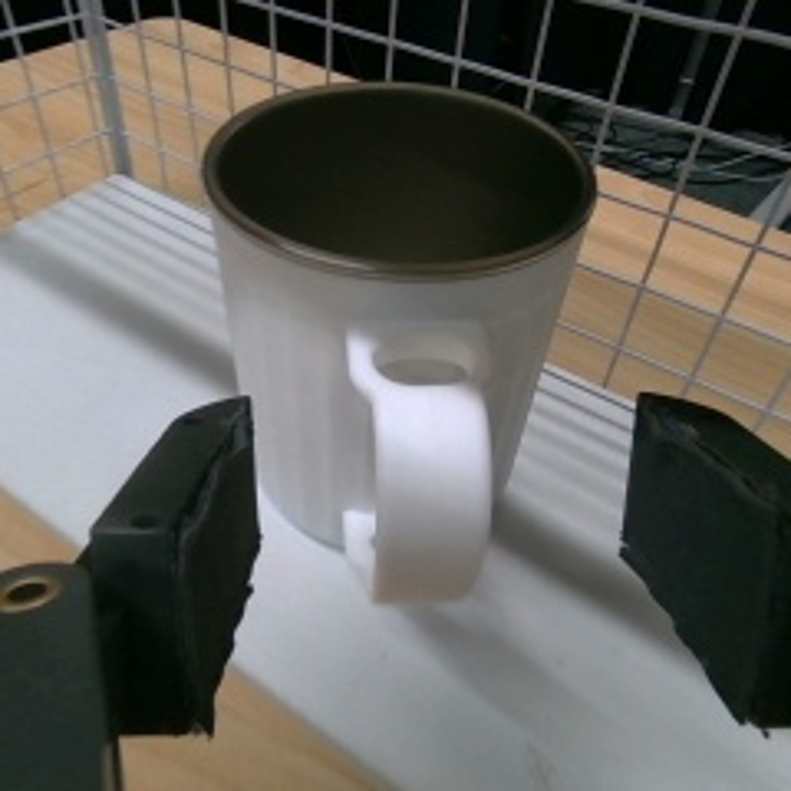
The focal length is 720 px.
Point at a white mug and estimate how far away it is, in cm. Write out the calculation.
Position in the image: (403, 196)
Endpoints: (294, 519), (428, 88)
Size in pixels = sqrt((428 - 294)**2 + (519 - 88)**2) = 451 px
Real size ~ 12.4 cm
Distance = focal length * real size / size in pixels = 720 * 12.4 / 451 = 19.8 cm
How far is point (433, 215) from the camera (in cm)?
21.2
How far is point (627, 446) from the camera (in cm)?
24.1
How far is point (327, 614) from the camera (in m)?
0.193
